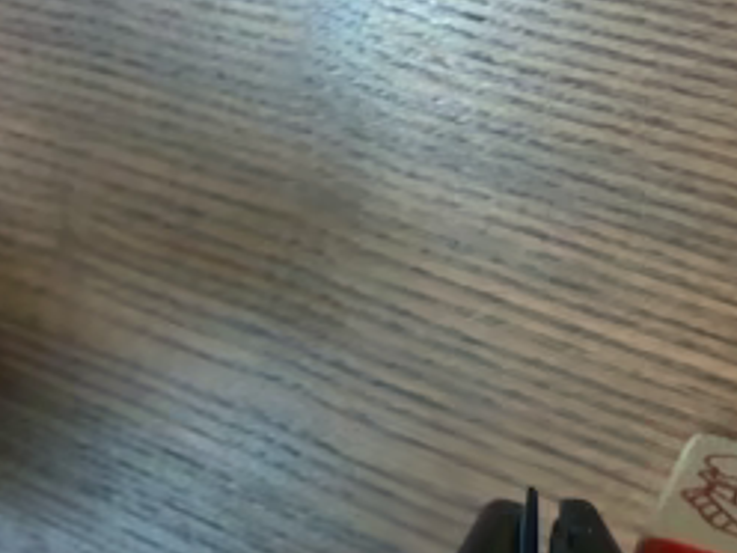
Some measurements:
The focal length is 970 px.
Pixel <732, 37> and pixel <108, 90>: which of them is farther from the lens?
The more distant is pixel <108, 90>.
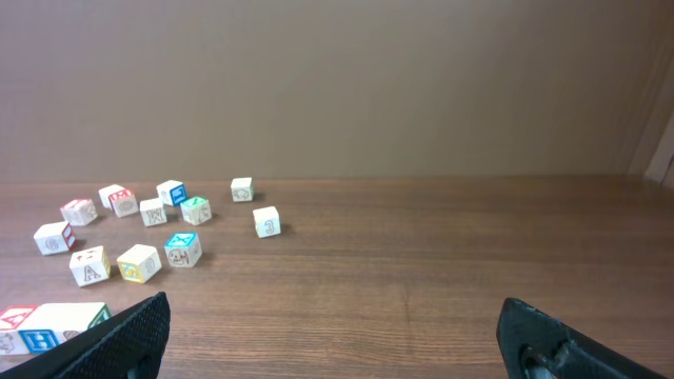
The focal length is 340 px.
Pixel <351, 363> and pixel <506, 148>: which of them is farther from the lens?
The more distant is pixel <506, 148>.
